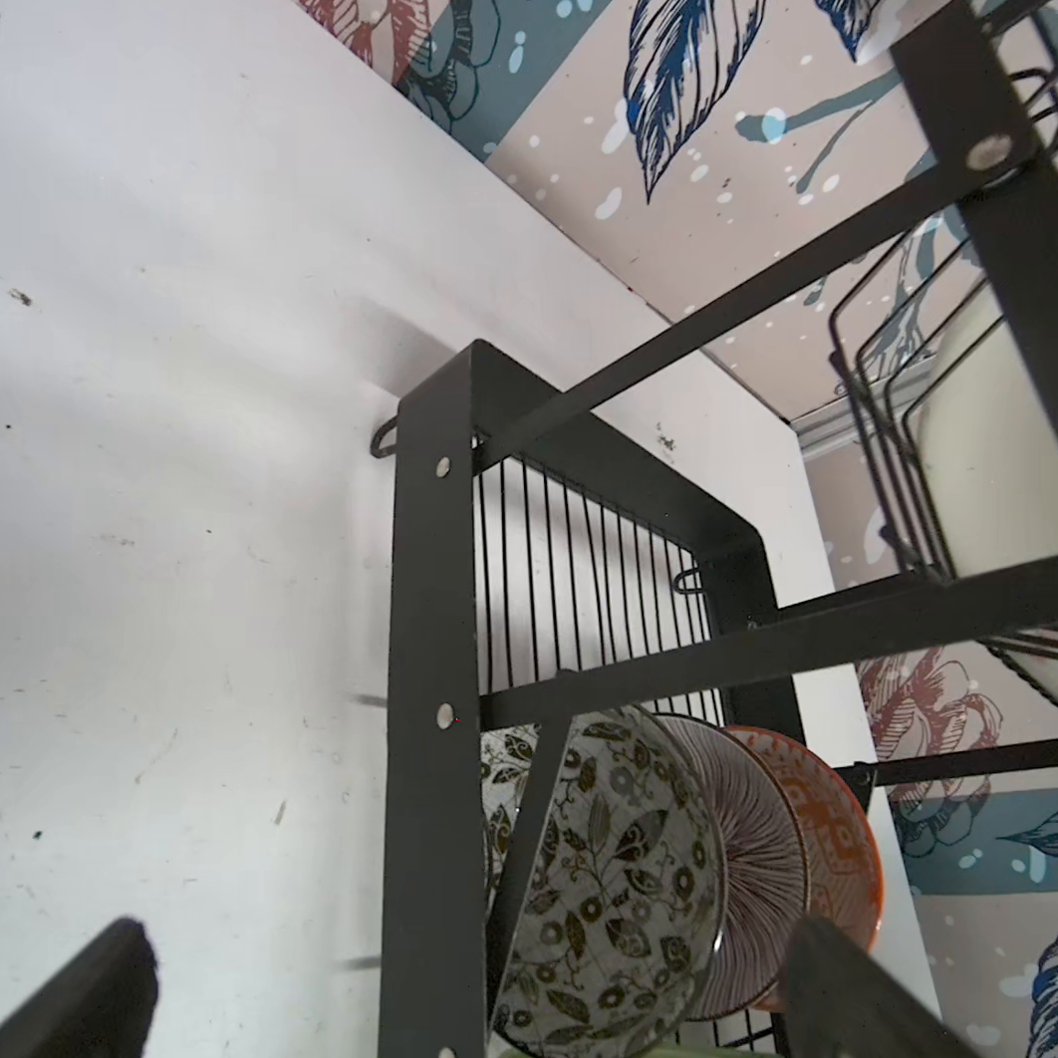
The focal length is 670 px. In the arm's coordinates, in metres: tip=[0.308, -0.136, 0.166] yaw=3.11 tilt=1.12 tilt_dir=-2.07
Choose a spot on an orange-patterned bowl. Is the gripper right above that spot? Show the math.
Orange-patterned bowl: at (843, 856)
Where the gripper would land: (95, 940)
Offset right in the picture ≈ 0.262 m
Offset up in the picture ≈ 0.027 m
Picture right, in the arm's axes = (cos(yaw), sin(yaw)) = (cos(3.11), sin(3.11)) = (-1.000, 0.032)
Picture up, in the arm's axes = (-sin(yaw), cos(yaw)) = (-0.032, -1.000)
Move = offset right × picture right + offset up × picture up = 0.262 × (-1.000, 0.032) + 0.027 × (-0.032, -1.000) = (-0.263, -0.019) m
Target = tip + move = (0.308, -0.136) + (-0.263, -0.019) = (0.045, -0.155) m
Length of the move = √((-0.263)² + (-0.019)²) = 0.264 m
Lined up (within 0.02 m)? 0.264 ≥ 0.02, so no
